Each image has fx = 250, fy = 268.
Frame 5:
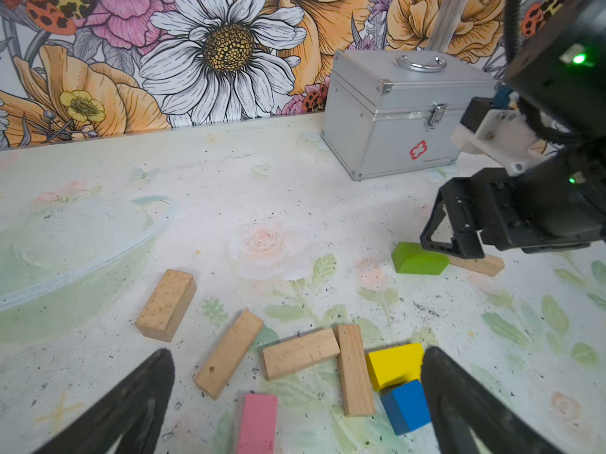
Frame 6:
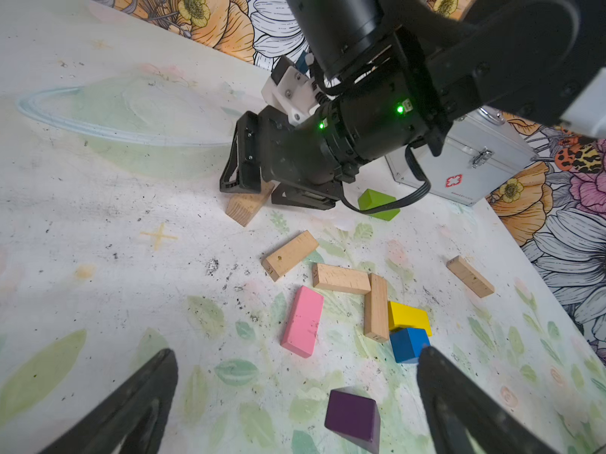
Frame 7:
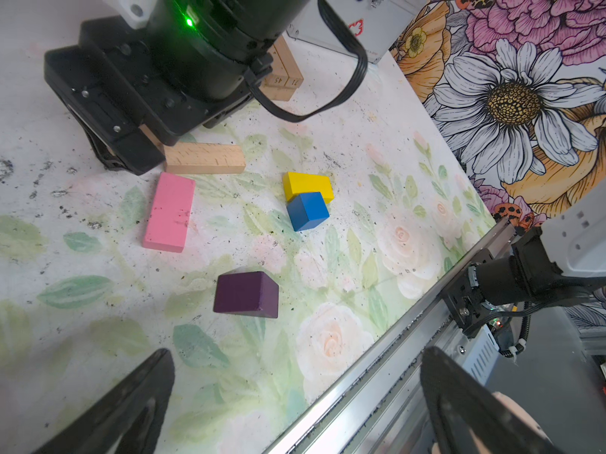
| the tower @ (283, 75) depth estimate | 31 cm |
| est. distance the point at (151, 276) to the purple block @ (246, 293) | 7 cm |
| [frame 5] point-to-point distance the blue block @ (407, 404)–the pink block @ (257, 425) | 13 cm |
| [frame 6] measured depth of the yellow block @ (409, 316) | 33 cm |
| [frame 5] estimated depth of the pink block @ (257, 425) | 22 cm |
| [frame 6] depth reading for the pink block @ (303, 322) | 26 cm |
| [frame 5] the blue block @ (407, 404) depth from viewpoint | 23 cm |
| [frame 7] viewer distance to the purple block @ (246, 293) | 21 cm |
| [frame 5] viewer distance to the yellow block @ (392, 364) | 26 cm |
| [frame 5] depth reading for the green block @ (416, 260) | 33 cm |
